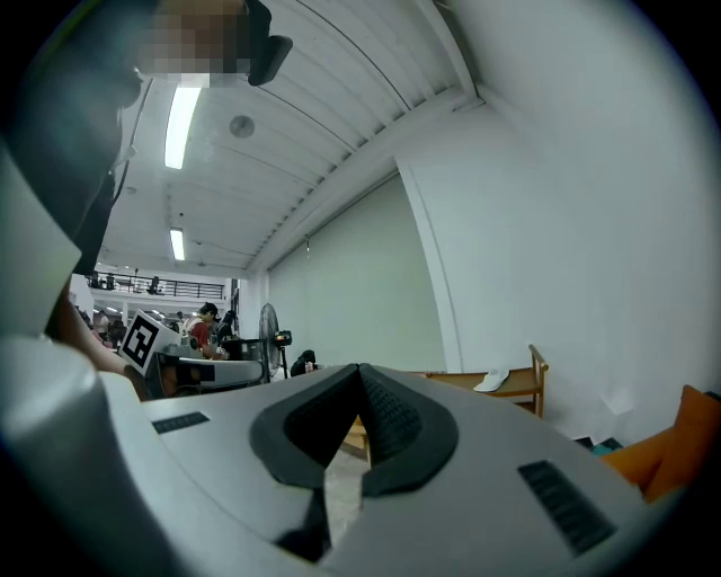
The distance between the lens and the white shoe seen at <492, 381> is 0.6 m.
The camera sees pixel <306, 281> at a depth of 2.5 m.
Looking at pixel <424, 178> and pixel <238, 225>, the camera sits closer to pixel <424, 178>.
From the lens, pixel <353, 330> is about 1.8 m away.
